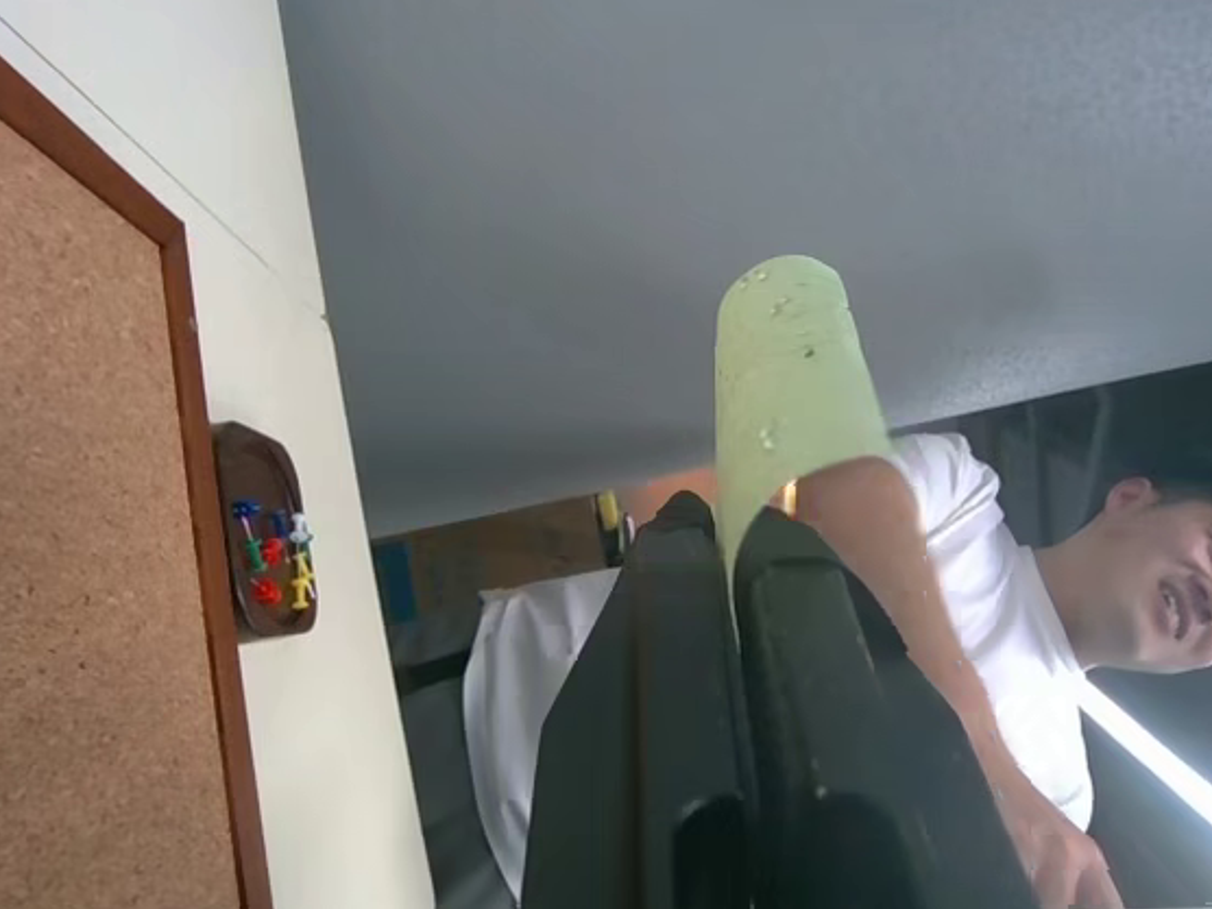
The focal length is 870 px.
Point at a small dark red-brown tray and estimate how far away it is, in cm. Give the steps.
Position in the image: (251, 463)
Opposite edges: (255, 432), (280, 636)
Apparent size = √((280 - 255)² + (636 - 432)²) = 206 px
Actual size ≈ 8.6 cm
Depth = focal length · actual size / apparent size = 870 · 8.6 / 206 = 36.3 cm
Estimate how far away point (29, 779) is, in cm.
18.4
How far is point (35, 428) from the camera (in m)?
0.213
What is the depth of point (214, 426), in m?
0.337
